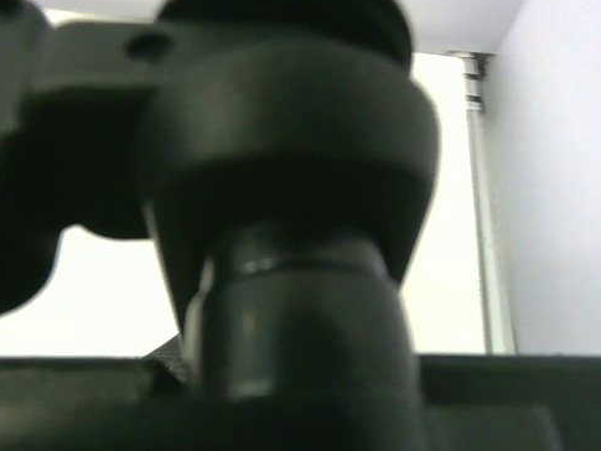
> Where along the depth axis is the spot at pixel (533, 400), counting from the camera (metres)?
It's about 0.033 m away.
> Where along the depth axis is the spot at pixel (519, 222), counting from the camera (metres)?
It's about 0.392 m away.
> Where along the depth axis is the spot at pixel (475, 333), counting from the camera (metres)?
It's about 0.348 m away.
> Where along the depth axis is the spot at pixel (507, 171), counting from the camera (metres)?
It's about 0.421 m away.
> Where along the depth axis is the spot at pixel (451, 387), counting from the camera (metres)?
It's about 0.033 m away.
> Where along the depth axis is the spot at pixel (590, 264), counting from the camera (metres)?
It's about 0.305 m away.
